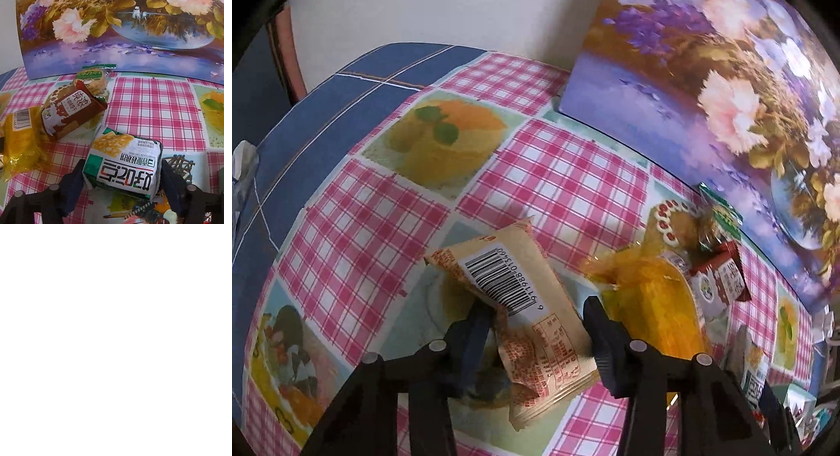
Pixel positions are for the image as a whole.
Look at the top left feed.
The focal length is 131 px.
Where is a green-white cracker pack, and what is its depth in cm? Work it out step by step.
Position in the image: (125, 163)
Edges: (88, 153), (160, 173)
Size in pixels = √((160 - 88)² + (173 - 153)²) = 75 px
Actual size ≈ 6.3 cm
Distance from the camera = focal length · actual size / size in pixels = 131 · 6.3 / 75 = 11.0 cm
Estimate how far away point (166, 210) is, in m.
0.099
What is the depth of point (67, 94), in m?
0.160
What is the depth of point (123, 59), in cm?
20.2
